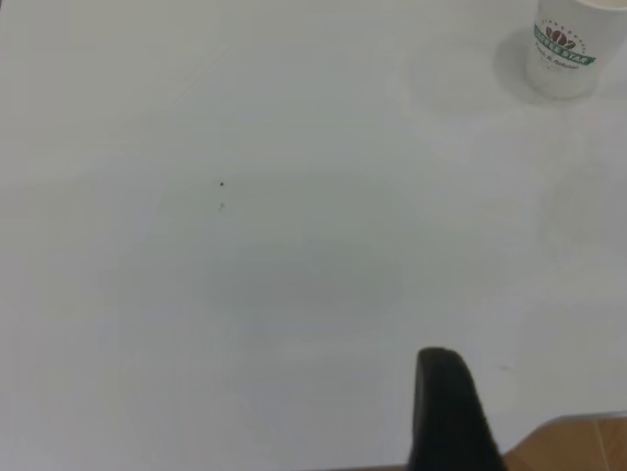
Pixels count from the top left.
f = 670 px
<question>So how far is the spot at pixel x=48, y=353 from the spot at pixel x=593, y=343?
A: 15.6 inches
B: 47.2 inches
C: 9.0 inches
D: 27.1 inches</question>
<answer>A</answer>
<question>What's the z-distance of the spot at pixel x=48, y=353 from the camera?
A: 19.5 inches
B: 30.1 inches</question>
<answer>A</answer>
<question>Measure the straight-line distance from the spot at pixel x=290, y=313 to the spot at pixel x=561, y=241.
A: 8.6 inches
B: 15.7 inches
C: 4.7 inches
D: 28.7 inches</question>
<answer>A</answer>
